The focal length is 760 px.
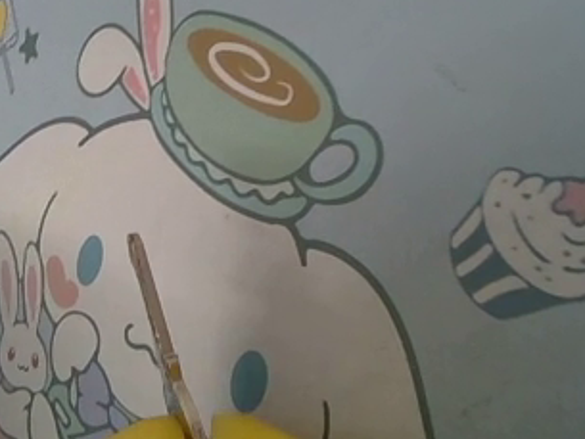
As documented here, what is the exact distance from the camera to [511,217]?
0.081 metres

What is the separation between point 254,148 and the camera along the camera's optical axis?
9.7cm

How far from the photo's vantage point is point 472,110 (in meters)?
0.083

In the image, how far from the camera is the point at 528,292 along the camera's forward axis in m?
0.081

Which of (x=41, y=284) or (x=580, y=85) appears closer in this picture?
(x=580, y=85)

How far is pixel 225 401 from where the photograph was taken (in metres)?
0.099

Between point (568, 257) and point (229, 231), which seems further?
point (229, 231)

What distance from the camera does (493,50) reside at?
0.082 metres

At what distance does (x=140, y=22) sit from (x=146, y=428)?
57mm

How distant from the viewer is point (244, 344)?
98mm

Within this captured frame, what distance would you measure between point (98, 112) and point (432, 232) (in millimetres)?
55

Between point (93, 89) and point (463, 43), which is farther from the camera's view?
point (93, 89)

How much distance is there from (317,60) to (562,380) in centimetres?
4.4

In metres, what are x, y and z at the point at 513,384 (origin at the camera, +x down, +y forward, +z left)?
(0.017, 0.082, -0.022)

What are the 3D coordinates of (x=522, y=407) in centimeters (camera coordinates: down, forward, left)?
(1.9, 8.1, -2.3)

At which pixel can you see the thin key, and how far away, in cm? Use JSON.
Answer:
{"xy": [156, 326], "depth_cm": 9.9}

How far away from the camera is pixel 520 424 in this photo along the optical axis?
81 mm

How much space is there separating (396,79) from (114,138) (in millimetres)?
45
